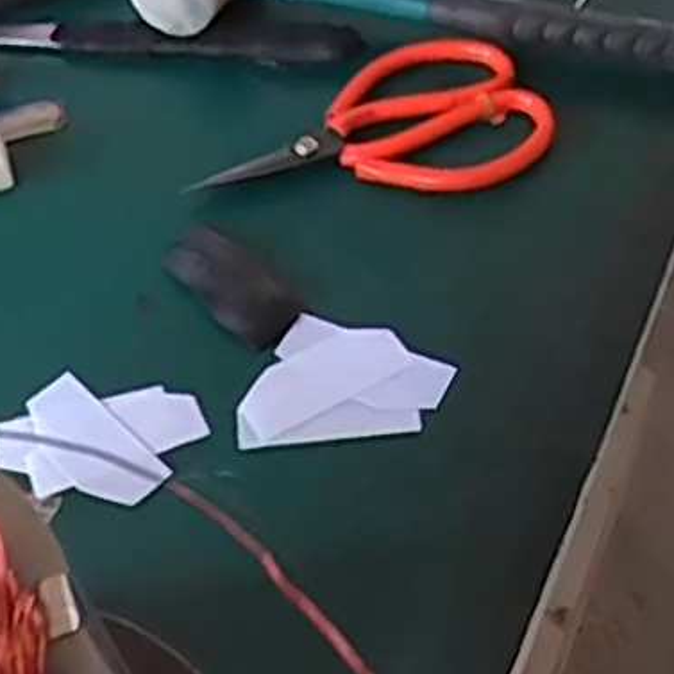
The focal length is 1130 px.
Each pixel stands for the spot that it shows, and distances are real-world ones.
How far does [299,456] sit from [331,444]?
0.043 ft

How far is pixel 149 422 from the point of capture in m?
0.441

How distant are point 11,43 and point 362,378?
288 mm

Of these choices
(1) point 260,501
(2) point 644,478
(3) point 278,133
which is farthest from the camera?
(2) point 644,478

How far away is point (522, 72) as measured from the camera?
54.0cm

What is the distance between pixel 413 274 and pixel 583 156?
104 millimetres

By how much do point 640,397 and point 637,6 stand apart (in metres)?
0.332

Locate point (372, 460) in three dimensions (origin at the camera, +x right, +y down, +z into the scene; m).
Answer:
(0.013, 0.047, 0.429)

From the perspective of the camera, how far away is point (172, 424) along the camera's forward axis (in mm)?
440

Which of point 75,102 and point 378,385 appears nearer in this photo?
point 378,385

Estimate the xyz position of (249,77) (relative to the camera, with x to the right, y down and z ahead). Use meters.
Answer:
(-0.044, -0.129, 0.563)

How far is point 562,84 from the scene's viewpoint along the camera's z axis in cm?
53.8

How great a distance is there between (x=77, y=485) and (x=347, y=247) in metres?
0.154

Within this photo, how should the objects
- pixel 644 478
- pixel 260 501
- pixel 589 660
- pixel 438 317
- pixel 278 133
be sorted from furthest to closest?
pixel 644 478 → pixel 589 660 → pixel 278 133 → pixel 438 317 → pixel 260 501

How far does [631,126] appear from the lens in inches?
20.89

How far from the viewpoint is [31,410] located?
449 mm

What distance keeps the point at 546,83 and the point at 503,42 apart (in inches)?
1.13

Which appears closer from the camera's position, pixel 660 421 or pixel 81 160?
pixel 81 160

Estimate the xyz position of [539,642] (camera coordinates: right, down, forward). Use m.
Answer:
(0.131, 0.199, 0.747)

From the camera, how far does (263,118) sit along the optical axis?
0.536 metres

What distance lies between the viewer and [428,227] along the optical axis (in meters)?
0.494

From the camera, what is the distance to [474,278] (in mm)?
486

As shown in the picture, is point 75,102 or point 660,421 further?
point 660,421
